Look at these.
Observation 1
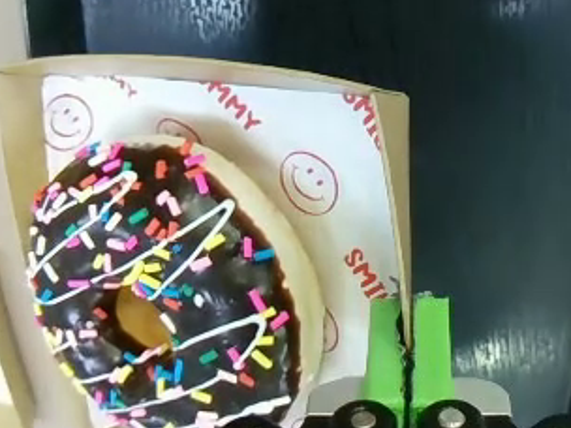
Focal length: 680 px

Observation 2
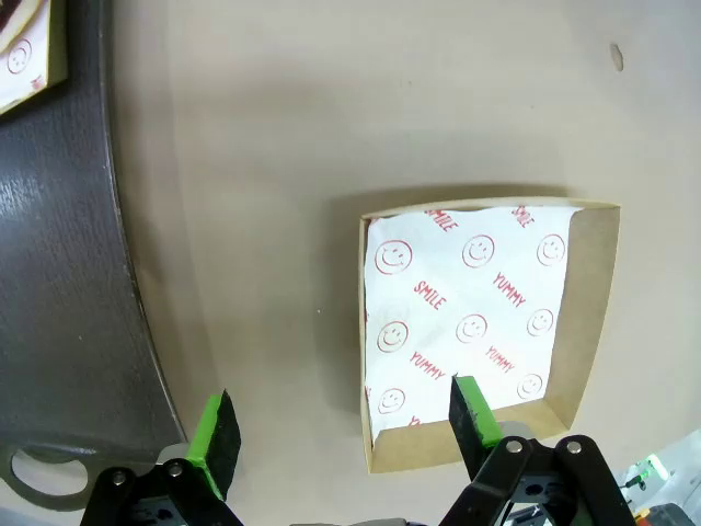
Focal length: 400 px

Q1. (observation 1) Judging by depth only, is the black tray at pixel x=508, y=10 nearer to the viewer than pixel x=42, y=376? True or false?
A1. True

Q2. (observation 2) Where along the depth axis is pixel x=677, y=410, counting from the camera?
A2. I'd say 278mm.

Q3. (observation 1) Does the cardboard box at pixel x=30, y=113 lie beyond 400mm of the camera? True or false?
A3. False

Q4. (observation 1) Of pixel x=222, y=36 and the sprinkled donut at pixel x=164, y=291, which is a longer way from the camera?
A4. Pixel x=222, y=36, it's more distant.

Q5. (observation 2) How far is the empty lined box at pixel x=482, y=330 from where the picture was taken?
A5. Around 210mm.

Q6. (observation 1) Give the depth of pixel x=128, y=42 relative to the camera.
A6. Around 311mm.

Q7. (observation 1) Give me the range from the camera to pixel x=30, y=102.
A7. Roughly 191mm from the viewpoint.

